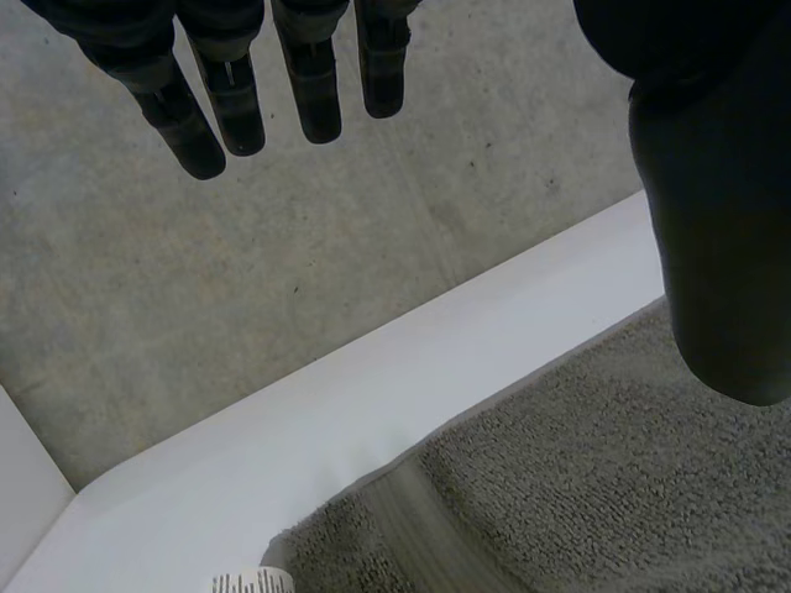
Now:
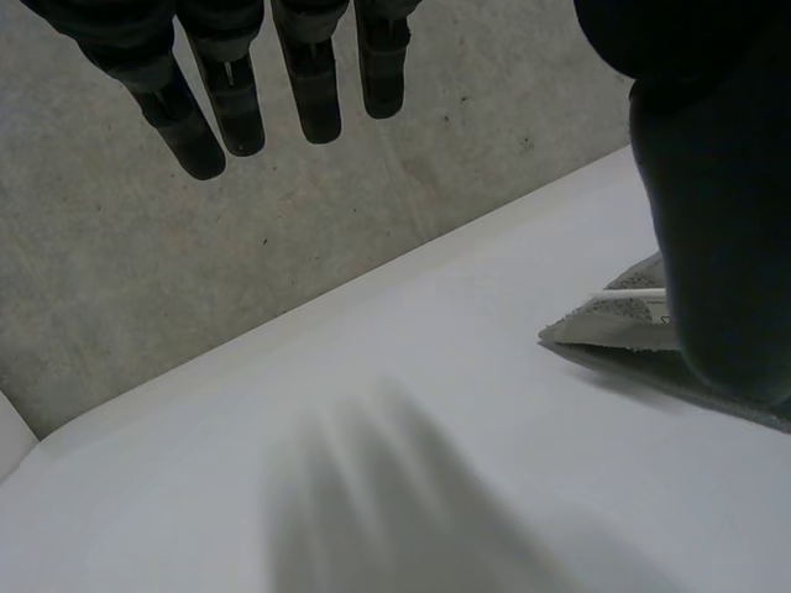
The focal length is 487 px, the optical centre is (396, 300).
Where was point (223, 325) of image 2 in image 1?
[255, 373]
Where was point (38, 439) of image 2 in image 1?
[75, 491]
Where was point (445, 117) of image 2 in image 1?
[471, 163]
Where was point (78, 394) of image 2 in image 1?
[114, 444]
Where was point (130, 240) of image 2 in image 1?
[166, 291]
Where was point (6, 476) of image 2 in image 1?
[46, 531]
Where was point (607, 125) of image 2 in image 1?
[632, 164]
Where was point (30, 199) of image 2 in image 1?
[73, 255]
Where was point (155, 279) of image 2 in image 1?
[189, 329]
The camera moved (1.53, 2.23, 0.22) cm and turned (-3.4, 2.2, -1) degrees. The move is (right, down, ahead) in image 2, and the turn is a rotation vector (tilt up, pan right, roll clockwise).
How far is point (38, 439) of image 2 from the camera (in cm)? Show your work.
In image 1: (75, 491)
Lens distortion: small
Without the rotation = (75, 491) rotated by (3.4, -2.2, 1) degrees = (52, 457)
Parallax in y = 457 - 439 = 18 px
Pixels from centre = 457 - 300 = 157 px
Depth = (focal length * move down - pixels from centre * move ahead) / parallax = (487 * 2.23 - 157 * 0.22) / 18 = (1086.01 - 34.54) / 18 = 1051.47 / 18 = 58.4 cm
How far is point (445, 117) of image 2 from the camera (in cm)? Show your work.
In image 1: (471, 163)
Lens distortion: small
Without the rotation = (471, 163) rotated by (3.4, -2.2, 1) degrees = (456, 133)
Parallax in y = 133 - 117 = 16 px
Pixels from centre = 133 - 300 = -167 px
Depth = (focal length * move down - pixels from centre * move ahead) / parallax = (487 * 2.23 - (-167) * 0.22) / 16 = (1086.01 - (-36.74)) / 16 = 1122.75 / 16 = 70.2 cm
